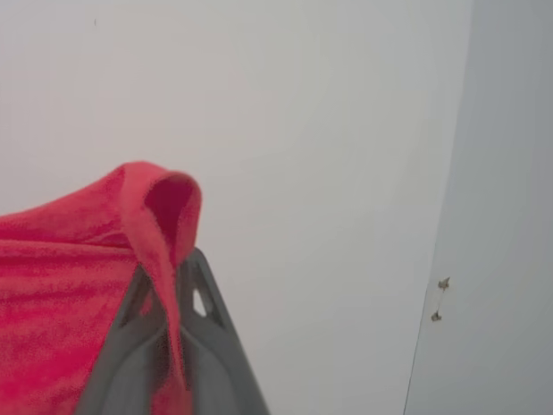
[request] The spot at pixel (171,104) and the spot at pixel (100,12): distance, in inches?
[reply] It comes to 2.8 in.
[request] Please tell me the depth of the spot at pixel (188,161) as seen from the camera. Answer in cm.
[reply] Roughly 28.9 cm.
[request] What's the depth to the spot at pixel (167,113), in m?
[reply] Its depth is about 0.279 m.
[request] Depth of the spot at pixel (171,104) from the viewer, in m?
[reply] 0.278 m.
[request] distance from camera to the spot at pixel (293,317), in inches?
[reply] It's 13.3 in away.
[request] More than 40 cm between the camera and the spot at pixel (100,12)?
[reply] No.
